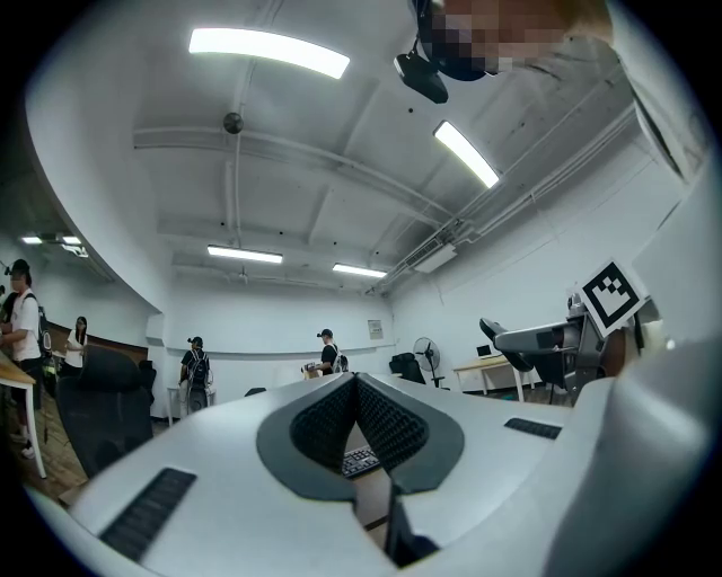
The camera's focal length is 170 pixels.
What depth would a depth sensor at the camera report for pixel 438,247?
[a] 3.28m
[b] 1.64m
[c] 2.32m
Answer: [a]
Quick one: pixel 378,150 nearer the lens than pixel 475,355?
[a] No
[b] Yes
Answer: [b]
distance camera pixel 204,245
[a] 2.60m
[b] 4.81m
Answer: [a]
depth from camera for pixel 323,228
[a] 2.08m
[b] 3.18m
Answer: [b]
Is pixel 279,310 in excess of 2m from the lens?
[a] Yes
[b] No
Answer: [a]
